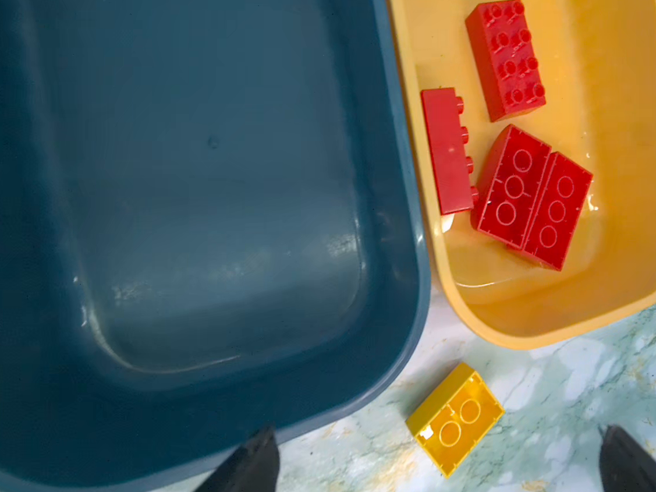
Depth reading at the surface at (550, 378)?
approx. 24.2 centimeters

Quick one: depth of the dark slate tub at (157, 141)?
approx. 21.8 centimeters

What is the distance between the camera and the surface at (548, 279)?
approx. 23.3 centimeters

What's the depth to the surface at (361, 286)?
approx. 22.4 centimeters

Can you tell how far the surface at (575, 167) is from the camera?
approx. 21.2 centimeters

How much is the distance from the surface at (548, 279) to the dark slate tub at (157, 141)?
approx. 23.5 centimeters

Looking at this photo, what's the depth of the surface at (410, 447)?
approx. 23.6 centimeters

